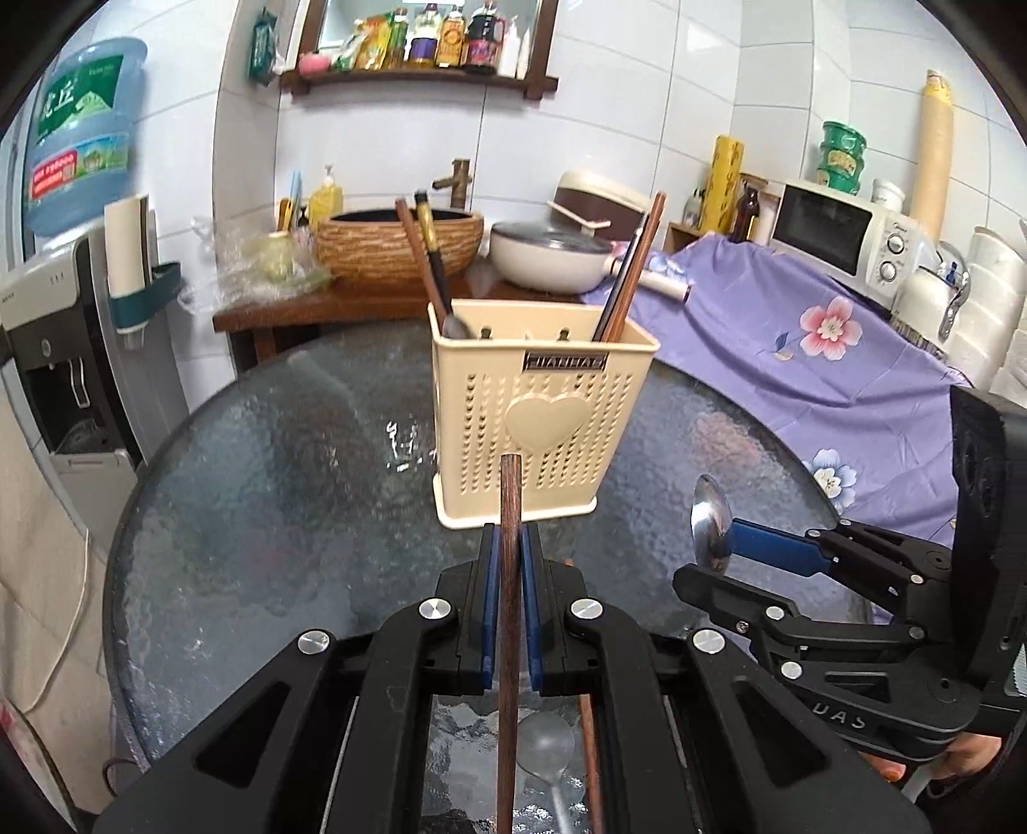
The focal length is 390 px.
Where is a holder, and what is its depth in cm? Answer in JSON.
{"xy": [544, 417], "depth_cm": 24.9}
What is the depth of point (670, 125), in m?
0.948
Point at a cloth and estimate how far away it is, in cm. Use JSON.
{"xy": [834, 379], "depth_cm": 61.5}
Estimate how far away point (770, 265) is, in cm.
81.0
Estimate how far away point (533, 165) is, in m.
0.982
